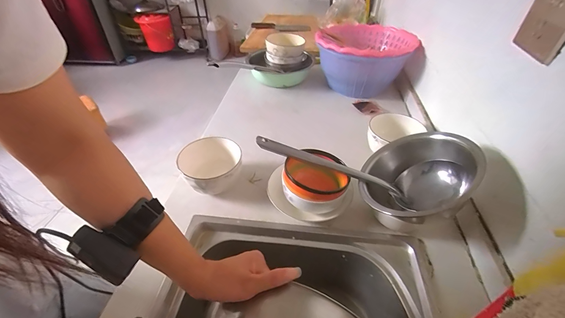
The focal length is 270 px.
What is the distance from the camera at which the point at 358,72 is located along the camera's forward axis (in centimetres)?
80.8

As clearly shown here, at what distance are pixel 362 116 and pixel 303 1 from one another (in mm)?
1565

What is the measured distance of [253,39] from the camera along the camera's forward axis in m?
1.23

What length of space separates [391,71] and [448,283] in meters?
0.55

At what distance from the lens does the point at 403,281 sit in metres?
0.45

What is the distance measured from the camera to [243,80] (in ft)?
2.96

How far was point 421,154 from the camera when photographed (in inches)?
20.23

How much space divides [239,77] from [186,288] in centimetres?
70.3

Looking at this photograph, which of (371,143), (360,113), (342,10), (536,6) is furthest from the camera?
(342,10)

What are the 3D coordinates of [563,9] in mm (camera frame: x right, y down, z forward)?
(364, -193, 353)

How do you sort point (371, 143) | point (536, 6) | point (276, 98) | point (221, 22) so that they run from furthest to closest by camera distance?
1. point (221, 22)
2. point (276, 98)
3. point (371, 143)
4. point (536, 6)

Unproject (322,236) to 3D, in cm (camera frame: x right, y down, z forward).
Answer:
(7.4, 14.3, 50.6)

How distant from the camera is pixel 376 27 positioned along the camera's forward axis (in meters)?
0.96

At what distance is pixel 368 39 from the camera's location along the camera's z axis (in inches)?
37.58

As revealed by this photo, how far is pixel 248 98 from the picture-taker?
86.8 centimetres

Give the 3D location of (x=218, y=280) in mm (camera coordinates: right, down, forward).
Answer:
(-78, 147, 331)

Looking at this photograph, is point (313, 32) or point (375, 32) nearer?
point (375, 32)

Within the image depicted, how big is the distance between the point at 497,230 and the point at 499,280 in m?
0.08

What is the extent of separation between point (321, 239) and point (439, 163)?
0.829 feet

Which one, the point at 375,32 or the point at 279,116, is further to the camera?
the point at 375,32

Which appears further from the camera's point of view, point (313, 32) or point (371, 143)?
point (313, 32)

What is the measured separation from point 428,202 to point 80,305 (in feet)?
2.10

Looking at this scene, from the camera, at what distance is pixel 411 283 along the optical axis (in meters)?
0.45
